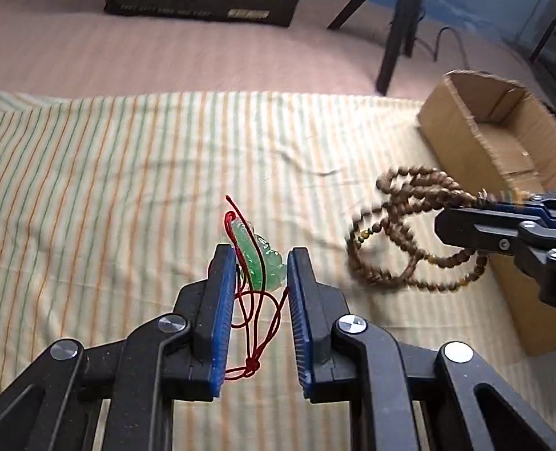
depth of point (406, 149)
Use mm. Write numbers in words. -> three hundred four millimetres
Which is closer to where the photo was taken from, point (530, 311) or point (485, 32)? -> point (530, 311)
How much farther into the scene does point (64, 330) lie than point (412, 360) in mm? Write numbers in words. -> ninety millimetres
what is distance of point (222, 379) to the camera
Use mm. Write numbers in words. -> seventy-eight millimetres
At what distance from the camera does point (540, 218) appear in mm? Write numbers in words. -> one hundred twenty-seven millimetres
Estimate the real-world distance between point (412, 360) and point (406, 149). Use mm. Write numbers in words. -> two hundred sixty-three millimetres
